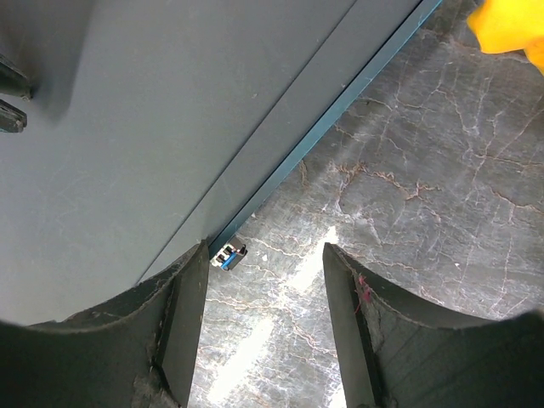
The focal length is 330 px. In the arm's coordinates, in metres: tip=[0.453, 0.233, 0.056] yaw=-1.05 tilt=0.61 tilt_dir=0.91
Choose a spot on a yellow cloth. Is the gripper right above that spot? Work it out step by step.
Yellow cloth: pixel (505, 25)
Spot straight below the gripper: (285, 219)
Offset right in the picture ≈ 0.079 m
Offset up in the picture ≈ 0.086 m
Picture right, in the arm's axes = (cos(yaw), sin(yaw)) = (cos(-1.05), sin(-1.05)) = (0.498, -0.867)
Picture up, in the arm's axes = (-sin(yaw), cos(yaw)) = (0.867, 0.498)
Move = offset right * picture right + offset up * picture up = 0.079 * (0.498, -0.867) + 0.086 * (0.867, 0.498) = (0.114, -0.026) m
Goal = tip + move = (0.453, 0.233) + (0.114, -0.026) = (0.567, 0.207) m
Length of the move = sqrt(0.114^2 + (-0.026)^2) = 0.117 m
Lined up (within 0.02 m)? 0.117 >= 0.02, so no
